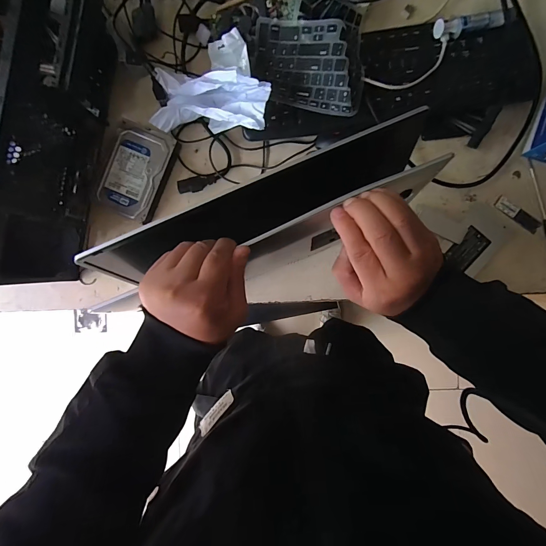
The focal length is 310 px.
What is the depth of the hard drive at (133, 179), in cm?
49.0
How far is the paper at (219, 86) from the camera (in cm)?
44.5
